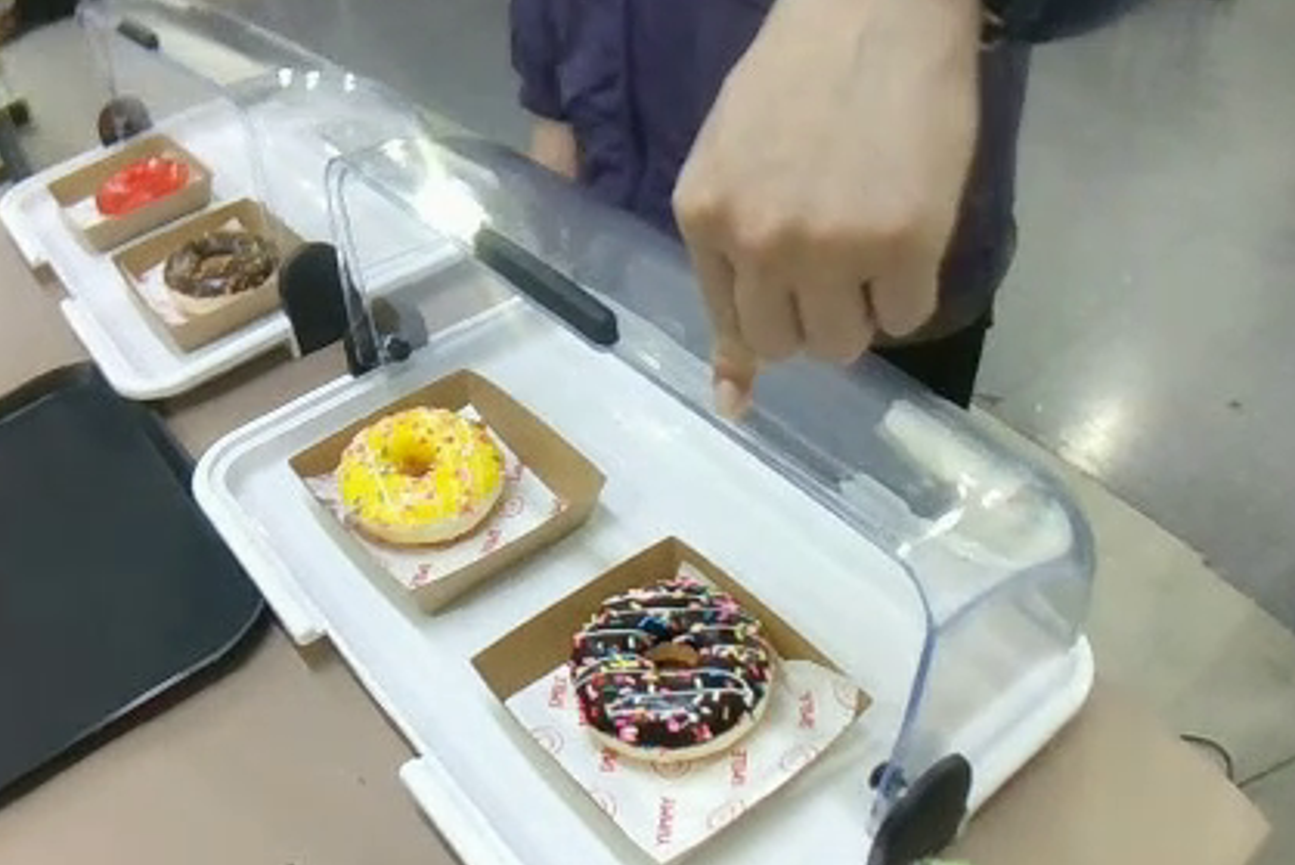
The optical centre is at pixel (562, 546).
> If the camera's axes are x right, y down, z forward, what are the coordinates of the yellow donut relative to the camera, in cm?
[-7.9, -4.4, 64.1]
